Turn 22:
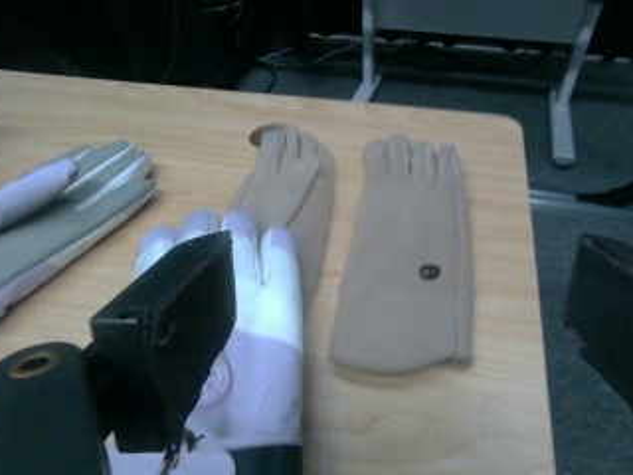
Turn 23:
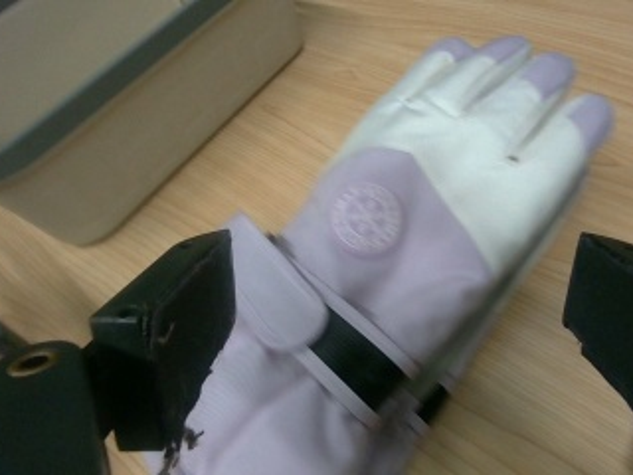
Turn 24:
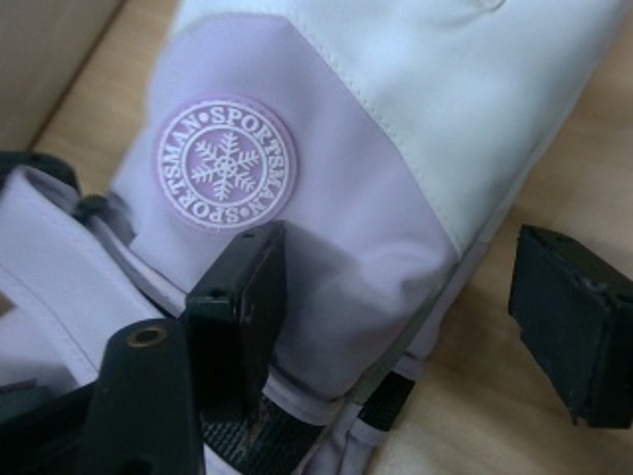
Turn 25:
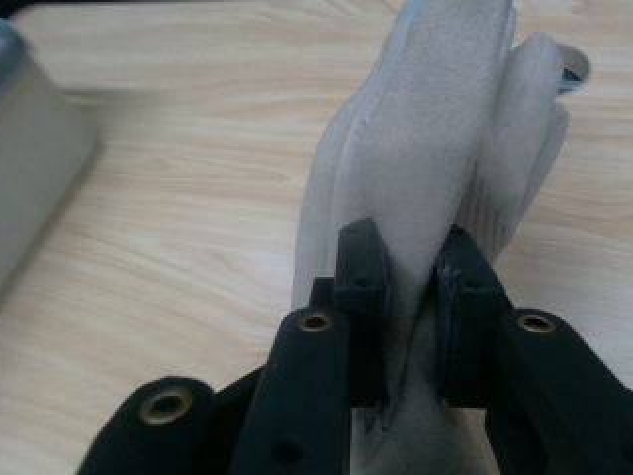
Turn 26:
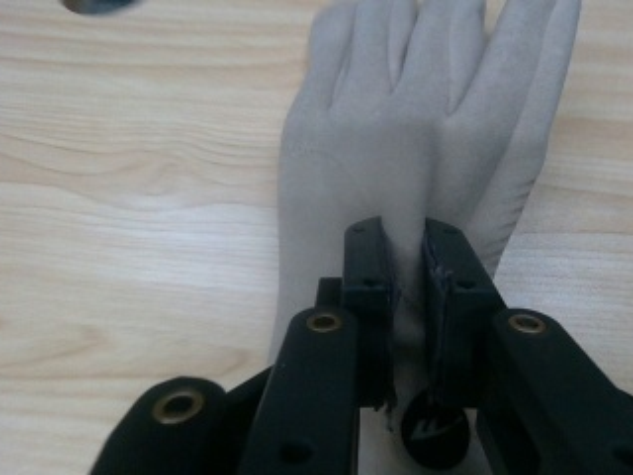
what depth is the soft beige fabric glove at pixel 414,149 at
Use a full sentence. The soft beige fabric glove at pixel 414,149 appears at a camera distance of 12.9 centimeters.
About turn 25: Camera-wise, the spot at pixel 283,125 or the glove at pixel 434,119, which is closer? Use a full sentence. Of the two, the spot at pixel 283,125 and the glove at pixel 434,119, the one nearest the camera is the glove at pixel 434,119.
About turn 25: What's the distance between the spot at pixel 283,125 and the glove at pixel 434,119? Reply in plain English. Straight-line distance, the spot at pixel 283,125 to the glove at pixel 434,119: 20.8 centimeters.
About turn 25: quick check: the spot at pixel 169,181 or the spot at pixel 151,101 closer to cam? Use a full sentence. Checking the spot at pixel 169,181 against the spot at pixel 151,101, the one with less depth is the spot at pixel 169,181.
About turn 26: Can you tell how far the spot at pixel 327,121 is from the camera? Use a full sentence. The camera sees the spot at pixel 327,121 at a depth of 15.1 centimeters.
